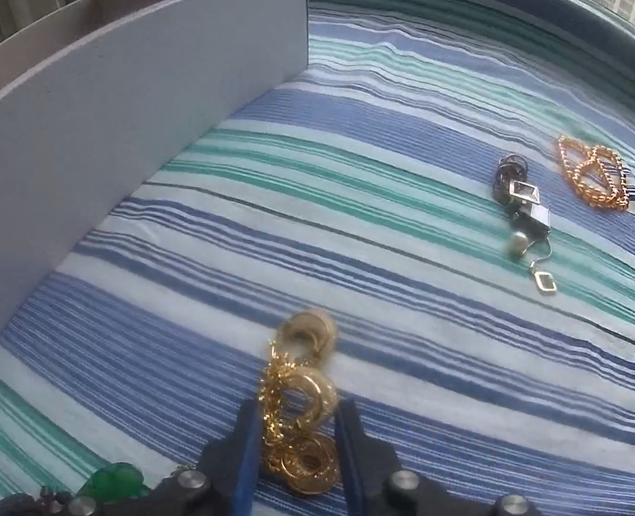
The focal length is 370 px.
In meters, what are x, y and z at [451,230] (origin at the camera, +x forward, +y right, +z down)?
(0.188, 0.072, -0.016)

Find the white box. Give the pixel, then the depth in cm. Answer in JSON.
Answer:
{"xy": [65, 139], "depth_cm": 14.4}

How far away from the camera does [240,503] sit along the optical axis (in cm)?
6.8

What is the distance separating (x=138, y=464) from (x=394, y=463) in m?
0.100

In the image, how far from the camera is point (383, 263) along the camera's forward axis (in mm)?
173

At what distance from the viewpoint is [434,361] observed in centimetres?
14.4

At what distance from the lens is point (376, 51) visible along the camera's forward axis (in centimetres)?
33.7

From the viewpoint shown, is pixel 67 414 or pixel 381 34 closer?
pixel 67 414

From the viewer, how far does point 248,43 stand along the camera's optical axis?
226 millimetres

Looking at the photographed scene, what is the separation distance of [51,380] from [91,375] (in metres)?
0.024

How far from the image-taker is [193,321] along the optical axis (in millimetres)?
152

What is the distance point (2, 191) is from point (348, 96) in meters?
0.243

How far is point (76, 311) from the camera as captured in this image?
152 mm

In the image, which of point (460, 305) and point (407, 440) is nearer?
point (407, 440)

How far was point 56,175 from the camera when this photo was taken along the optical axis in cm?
14.9

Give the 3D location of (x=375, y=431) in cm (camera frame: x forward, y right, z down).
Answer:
(12.6, 2.3, 6.5)

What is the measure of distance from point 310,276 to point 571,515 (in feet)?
0.544

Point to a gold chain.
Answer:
[299,419]

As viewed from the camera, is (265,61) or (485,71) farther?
(485,71)
